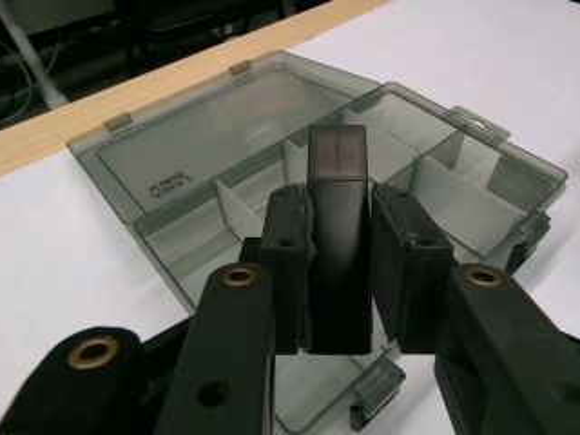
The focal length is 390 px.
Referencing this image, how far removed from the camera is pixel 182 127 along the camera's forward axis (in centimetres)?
31.9

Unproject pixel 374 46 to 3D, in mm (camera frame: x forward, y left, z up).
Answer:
(387, -84, 171)

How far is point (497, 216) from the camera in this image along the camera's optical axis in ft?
0.64

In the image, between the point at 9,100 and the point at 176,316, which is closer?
the point at 176,316

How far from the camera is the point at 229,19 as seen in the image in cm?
107.6

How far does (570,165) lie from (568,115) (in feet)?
0.21

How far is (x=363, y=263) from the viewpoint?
9.5 centimetres

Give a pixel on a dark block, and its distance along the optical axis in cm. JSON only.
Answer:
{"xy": [339, 225], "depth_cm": 9.5}

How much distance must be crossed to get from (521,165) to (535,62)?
200 millimetres

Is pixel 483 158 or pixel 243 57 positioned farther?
pixel 243 57

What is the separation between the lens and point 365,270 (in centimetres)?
9.5

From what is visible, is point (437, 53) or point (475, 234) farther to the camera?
point (437, 53)

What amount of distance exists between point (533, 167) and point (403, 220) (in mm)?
181

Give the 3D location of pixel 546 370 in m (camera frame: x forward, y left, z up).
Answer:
(0.050, -0.034, -0.020)

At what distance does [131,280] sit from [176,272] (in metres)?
0.03

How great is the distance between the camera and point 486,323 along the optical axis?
59 mm

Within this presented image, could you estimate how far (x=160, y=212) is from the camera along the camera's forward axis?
0.692ft

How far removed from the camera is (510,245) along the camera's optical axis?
189mm
